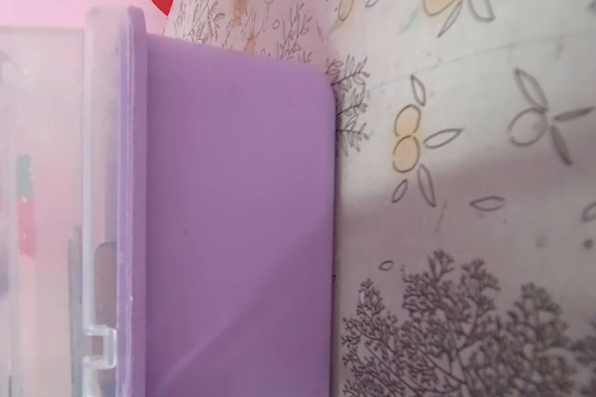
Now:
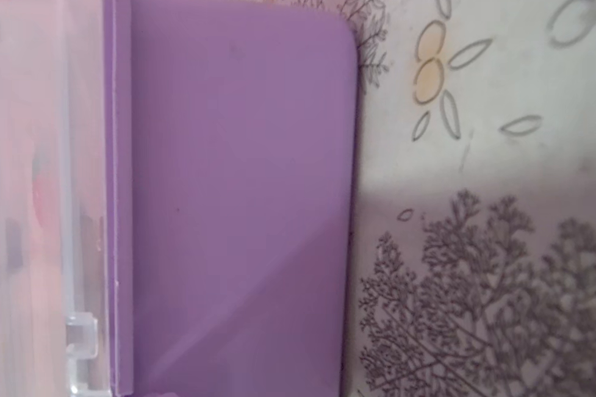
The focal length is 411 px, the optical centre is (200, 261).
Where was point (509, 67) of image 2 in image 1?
[477, 155]
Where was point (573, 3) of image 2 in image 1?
[527, 114]
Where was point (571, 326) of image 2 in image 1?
[532, 370]
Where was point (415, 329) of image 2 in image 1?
[396, 366]
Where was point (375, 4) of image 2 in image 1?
[355, 80]
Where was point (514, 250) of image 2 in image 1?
[484, 304]
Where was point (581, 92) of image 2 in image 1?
[535, 184]
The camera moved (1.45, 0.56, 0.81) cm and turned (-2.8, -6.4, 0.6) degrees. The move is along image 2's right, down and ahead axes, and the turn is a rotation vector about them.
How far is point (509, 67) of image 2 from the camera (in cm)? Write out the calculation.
In image 1: (477, 155)
Lens distortion: small, but non-square pixels can throw off triangulation
Estimated depth ≈ 7.2 cm
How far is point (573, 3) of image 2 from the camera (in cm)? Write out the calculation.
In image 1: (527, 114)
Lens distortion: small, but non-square pixels can throw off triangulation
Estimated depth ≈ 6.2 cm
